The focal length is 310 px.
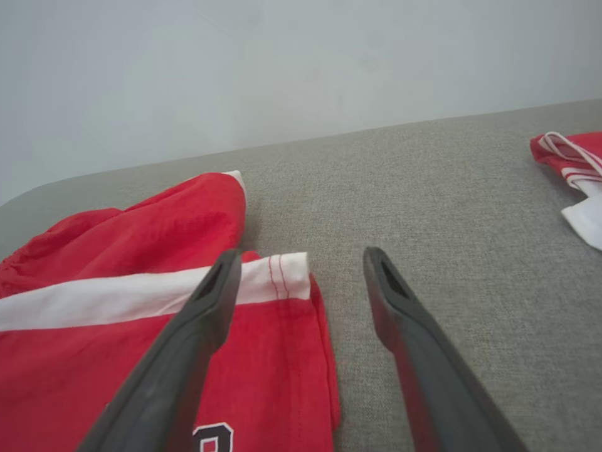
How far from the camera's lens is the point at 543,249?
0.493 feet

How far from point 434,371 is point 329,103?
489 mm

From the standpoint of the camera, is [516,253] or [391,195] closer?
[516,253]

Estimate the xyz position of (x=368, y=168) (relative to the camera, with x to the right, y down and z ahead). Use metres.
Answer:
(0.056, -0.048, 0.258)

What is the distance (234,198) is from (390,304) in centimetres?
14.1

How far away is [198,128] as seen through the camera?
0.57 m

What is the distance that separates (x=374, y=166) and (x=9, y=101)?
755 mm

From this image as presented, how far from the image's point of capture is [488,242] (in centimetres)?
16.3

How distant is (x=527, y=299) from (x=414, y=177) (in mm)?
119

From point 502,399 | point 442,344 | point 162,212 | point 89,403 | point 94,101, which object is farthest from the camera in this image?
point 94,101

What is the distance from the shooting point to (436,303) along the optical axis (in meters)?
0.14

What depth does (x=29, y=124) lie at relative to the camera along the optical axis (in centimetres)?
64.1

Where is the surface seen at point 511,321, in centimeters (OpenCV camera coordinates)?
(9.3, 4.2, 12.8)

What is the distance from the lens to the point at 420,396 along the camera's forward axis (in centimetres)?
6.2

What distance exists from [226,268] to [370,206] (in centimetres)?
14.0

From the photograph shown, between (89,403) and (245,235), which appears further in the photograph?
(245,235)

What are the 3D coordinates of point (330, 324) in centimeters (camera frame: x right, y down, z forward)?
(1.5, 5.0, 15.3)

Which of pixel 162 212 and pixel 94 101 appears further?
pixel 94 101

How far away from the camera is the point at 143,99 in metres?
0.56

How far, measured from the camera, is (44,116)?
2.047ft

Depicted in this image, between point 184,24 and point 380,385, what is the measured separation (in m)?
0.55

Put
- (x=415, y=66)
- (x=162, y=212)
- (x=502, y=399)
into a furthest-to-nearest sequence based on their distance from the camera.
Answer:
(x=415, y=66) → (x=162, y=212) → (x=502, y=399)

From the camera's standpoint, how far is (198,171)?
0.34m
